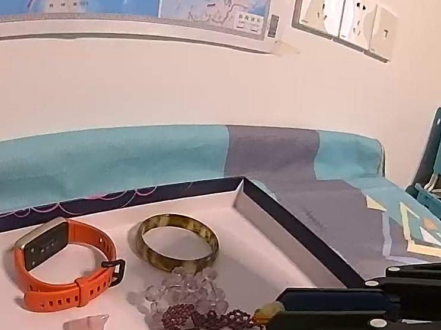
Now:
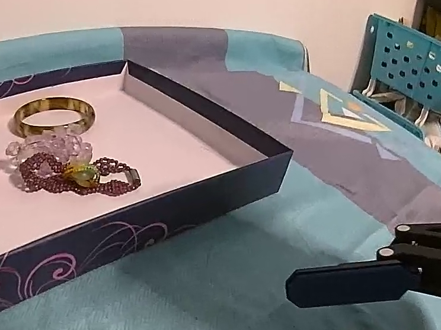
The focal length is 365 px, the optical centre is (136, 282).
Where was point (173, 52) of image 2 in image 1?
[270, 155]
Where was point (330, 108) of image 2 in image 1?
[411, 231]
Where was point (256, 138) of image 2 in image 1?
hidden
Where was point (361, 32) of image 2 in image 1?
[429, 126]
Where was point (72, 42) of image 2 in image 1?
[182, 139]
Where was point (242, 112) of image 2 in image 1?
[342, 244]
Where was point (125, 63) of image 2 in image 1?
[241, 180]
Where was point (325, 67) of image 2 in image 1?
[395, 164]
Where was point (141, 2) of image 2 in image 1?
[249, 99]
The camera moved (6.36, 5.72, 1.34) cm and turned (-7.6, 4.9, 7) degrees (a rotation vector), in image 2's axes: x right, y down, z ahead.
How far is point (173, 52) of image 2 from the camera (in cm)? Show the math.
In image 1: (270, 155)
Lens distortion: too large to triangulate
Depth ≈ 38.9 cm
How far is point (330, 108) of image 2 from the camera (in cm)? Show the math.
In image 1: (411, 231)
Lens distortion: too large to triangulate
Depth ≈ 35.1 cm
